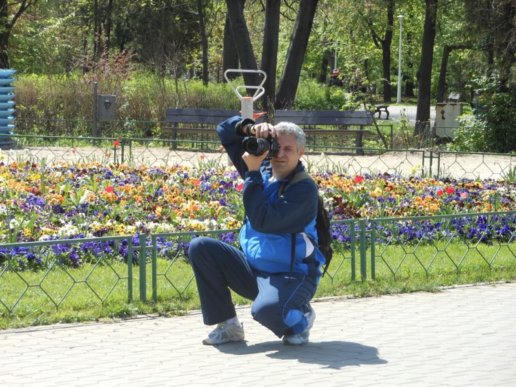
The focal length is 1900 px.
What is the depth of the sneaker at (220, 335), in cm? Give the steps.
Edge pixels: (202, 340), (244, 333)
Real size across the line of sight ≈ 21.6 cm
Apparent size = √((244 - 202)² + (340 - 333)²) = 43 px
Distance from the camera = focal length × real size / apparent size = 1900 × 21.6 / 43 = 954.4 cm
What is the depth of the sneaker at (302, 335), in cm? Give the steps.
Edge pixels: (313, 309), (284, 344)
Real size across the line of sight ≈ 23.2 cm
Apparent size = √((313 - 284)² + (344 - 309)²) = 45 px
Distance from the camera = focal length × real size / apparent size = 1900 × 23.2 / 45 = 979.6 cm
